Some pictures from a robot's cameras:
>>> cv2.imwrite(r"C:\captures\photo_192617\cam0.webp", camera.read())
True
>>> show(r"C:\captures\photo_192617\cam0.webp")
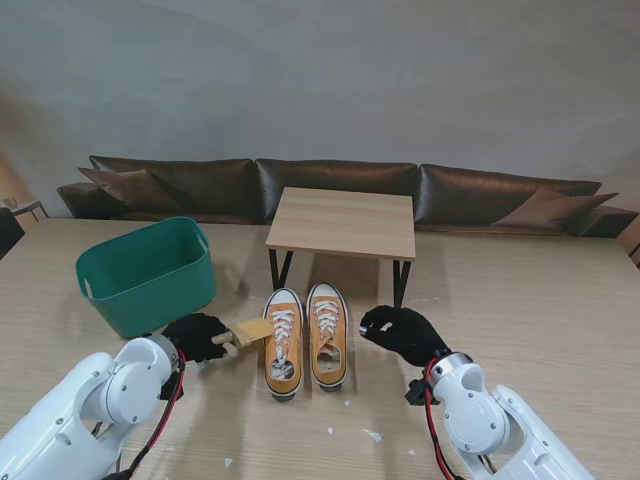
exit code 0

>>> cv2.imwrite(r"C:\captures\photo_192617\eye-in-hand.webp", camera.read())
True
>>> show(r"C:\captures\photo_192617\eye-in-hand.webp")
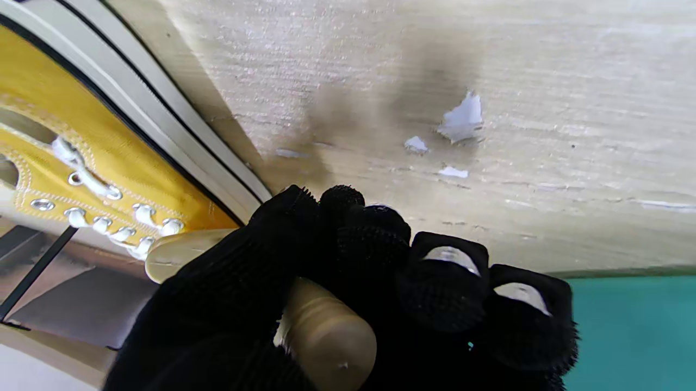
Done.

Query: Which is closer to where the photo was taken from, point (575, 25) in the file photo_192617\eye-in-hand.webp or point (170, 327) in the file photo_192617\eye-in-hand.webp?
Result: Point (170, 327) in the file photo_192617\eye-in-hand.webp
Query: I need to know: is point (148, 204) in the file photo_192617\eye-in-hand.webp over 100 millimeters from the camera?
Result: Yes
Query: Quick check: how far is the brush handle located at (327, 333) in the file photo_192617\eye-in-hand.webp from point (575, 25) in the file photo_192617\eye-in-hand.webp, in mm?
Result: Approximately 106 millimeters
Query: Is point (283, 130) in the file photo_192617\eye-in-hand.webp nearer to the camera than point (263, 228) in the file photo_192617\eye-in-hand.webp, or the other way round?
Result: Point (263, 228) in the file photo_192617\eye-in-hand.webp
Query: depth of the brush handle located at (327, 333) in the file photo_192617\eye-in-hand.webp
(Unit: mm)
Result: Approximately 73 millimeters
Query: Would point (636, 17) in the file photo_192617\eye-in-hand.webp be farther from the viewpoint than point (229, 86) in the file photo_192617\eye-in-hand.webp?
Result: No
